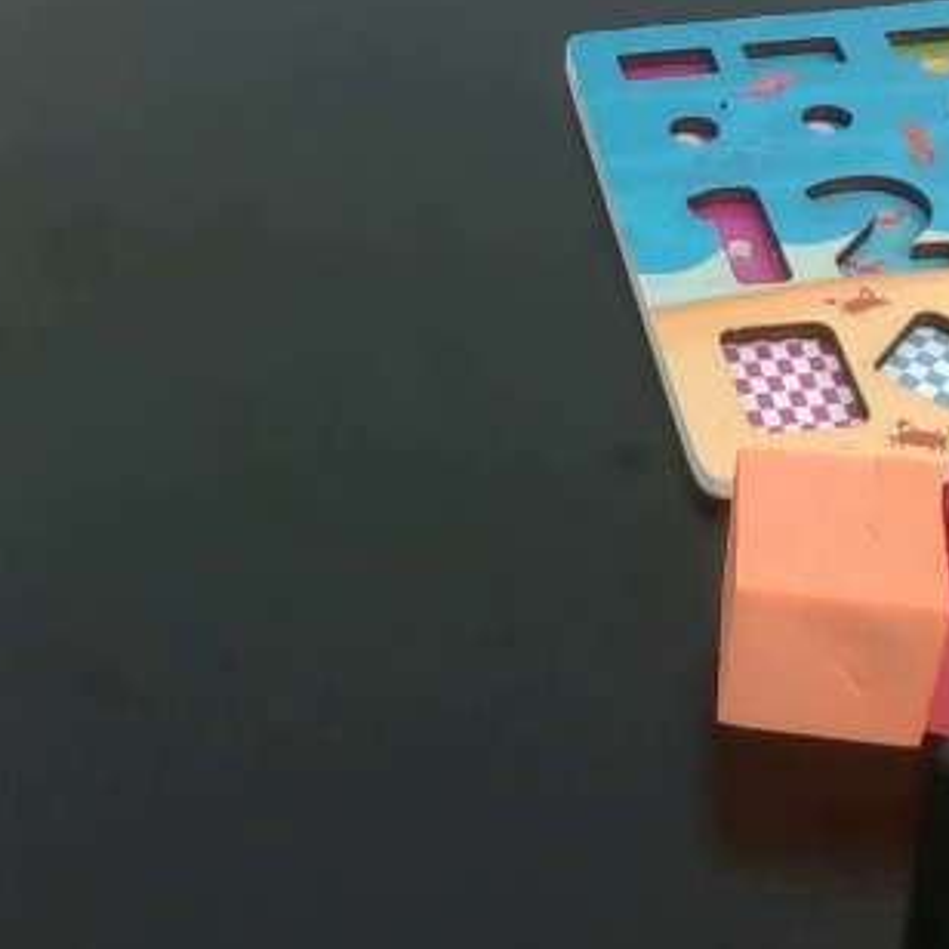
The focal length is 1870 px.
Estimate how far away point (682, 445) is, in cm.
40.9
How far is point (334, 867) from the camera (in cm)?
32.5
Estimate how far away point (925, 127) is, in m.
0.50
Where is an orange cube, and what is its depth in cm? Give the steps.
Location: (839, 574)
Edges: (828, 733), (847, 457)
Size in pixels = √((847 - 828)² + (733 - 457)²) = 277 px
True size ≈ 5.1 cm
Distance = focal length × true size / size in pixels = 1870 × 5.1 / 277 = 34.4 cm
